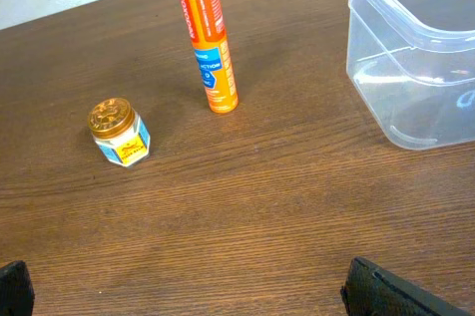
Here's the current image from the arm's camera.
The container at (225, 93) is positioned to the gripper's right.
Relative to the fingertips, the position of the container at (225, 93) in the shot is higher.
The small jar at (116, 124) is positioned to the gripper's left.
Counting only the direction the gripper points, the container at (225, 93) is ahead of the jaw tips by 21.7 cm.
